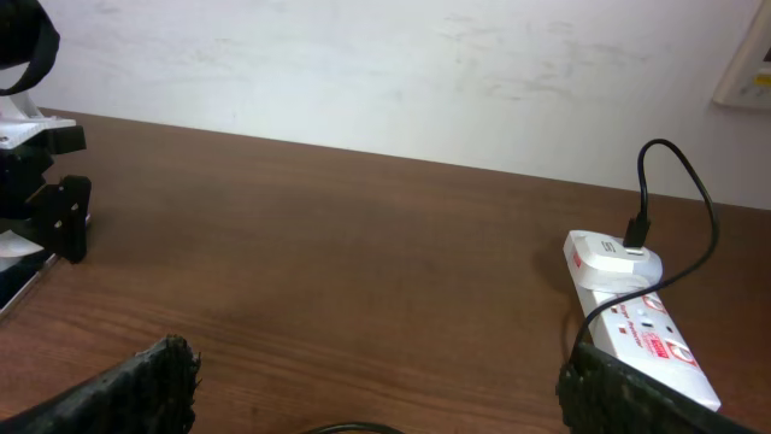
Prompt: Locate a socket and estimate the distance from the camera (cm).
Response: 639,344, 29.2cm

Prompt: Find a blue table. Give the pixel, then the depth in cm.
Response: The camera can't see the blue table from here.

